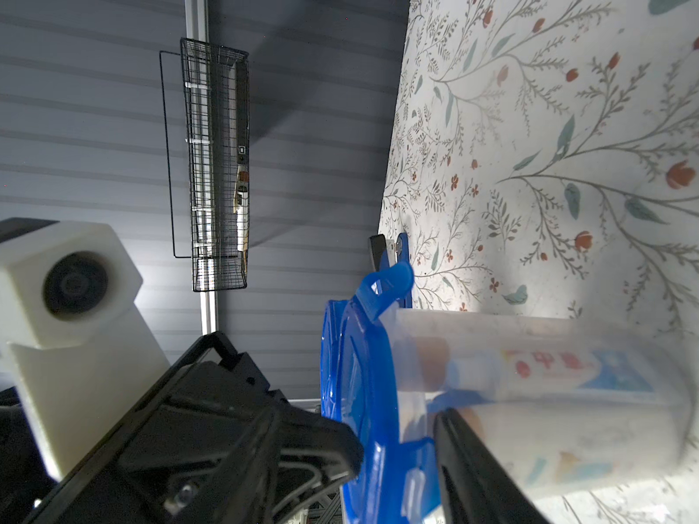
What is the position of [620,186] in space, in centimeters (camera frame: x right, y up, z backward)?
(15.2, 3.9, -15.7)

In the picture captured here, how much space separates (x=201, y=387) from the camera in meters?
0.12

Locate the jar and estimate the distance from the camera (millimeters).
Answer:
(545,408), 112 millimeters

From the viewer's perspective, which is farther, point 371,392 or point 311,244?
point 311,244

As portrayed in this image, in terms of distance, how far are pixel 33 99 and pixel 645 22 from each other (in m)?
0.82

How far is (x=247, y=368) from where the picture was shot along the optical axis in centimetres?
16.7

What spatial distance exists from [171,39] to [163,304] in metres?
0.50

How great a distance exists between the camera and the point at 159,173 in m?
0.60

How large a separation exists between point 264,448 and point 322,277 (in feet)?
2.17

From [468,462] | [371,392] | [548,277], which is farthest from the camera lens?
[548,277]

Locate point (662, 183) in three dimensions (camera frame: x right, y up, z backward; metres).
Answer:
(0.155, 0.036, -0.138)

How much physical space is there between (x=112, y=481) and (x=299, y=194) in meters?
0.60

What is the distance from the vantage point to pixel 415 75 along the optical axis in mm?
470

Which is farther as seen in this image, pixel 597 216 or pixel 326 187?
pixel 326 187

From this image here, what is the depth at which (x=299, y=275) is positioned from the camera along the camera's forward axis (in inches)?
28.84

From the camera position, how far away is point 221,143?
0.59 metres

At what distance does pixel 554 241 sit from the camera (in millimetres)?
199

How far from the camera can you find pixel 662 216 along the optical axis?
13.8 cm
